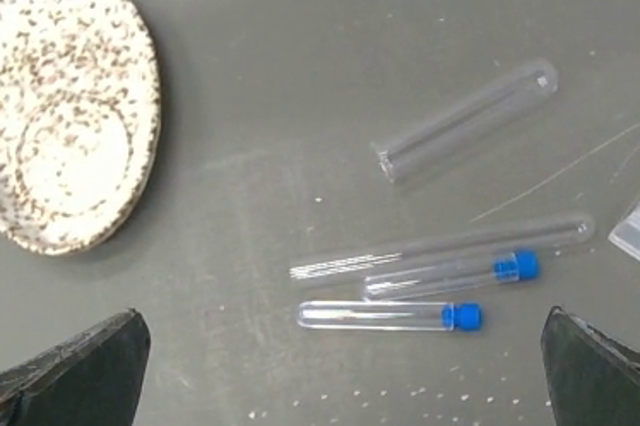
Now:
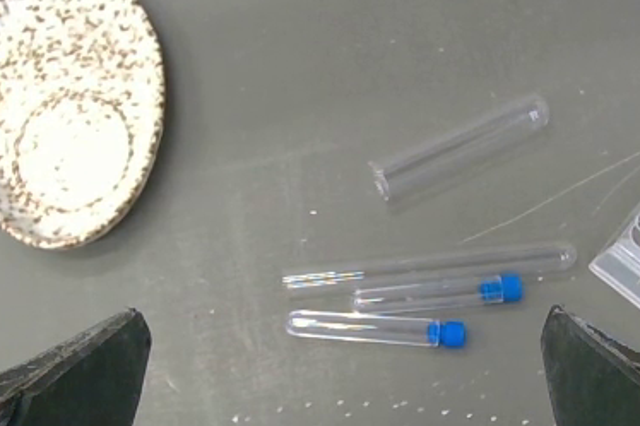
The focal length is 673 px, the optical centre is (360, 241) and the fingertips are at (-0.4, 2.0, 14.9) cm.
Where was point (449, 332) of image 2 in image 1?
[464, 315]
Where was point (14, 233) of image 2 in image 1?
[20, 241]
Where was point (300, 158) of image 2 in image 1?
[302, 145]
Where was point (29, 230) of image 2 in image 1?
[36, 237]
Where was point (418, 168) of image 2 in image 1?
[424, 145]
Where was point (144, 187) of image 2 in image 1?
[145, 186]
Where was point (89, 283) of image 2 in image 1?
[98, 286]
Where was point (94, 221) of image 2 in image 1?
[99, 224]
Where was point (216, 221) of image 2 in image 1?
[221, 215]
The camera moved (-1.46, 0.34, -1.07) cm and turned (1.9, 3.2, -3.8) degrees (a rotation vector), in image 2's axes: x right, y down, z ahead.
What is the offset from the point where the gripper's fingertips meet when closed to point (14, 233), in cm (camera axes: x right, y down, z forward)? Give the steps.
Same point in image 1: (20, 241)
Lens distortion: small
Corrected for the turn = (20, 241) rotated by (-1.9, -3.2, 3.8) degrees = (-29, 239)
Shift in x = -29 − 14 = -43 px
Pixels from centre = -29 − 360 = -389 px
Depth = (focal length × move right − pixels from centre × move ahead) / shift = (673 × (-1.46) − (-389) × (-1.07)) / (-43) = (-982.58 − 416.23) / (-43) = -1398.81 / (-43) = 32.5 cm
Right of the camera = (x − centre x) × depth / focal length = (14 − 360) × 32.5 / 673 = -16.7 cm
Down from the camera = (y − centre y) × depth / focal length = (233 − 241) × 32.5 / 673 = -0.4 cm
Offset = (right, down, depth) − fingertips = (-16.7, -0.4, 32.5) − (-0.4, 2.0, 14.9) = (-16.3, -2.4, 17.6) cm
Is that point where the fingertips would close? no
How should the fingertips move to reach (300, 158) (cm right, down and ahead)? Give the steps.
Same point in image 1: (302, 145)
Lens distortion: small
Corrected for the turn = (302, 145) rotated by (-1.9, -3.2, 3.8) degrees = (270, 162)
Shift in x = 270 − 300 = -30 px
Pixels from centre = 270 − 360 = -90 px
Depth = (focal length × move right − pixels from centre × move ahead) / shift = (673 × (-1.46) − (-90) × (-1.07)) / (-30) = (-982.58 − 96.3) / (-30) = -1078.88 / (-30) = 36.0 cm
Right of the camera = (x − centre x) × depth / focal length = (300 − 360) × 36.0 / 673 = -3.2 cm
Down from the camera = (y − centre y) × depth / focal length = (158 − 241) × 36.0 / 673 = -4.4 cm
Offset = (right, down, depth) − fingertips = (-3.2, -4.4, 36.0) − (-0.4, 2.0, 14.9) = (-2.8, -6.4, 21.1) cm
Is that point where the fingertips would close? no
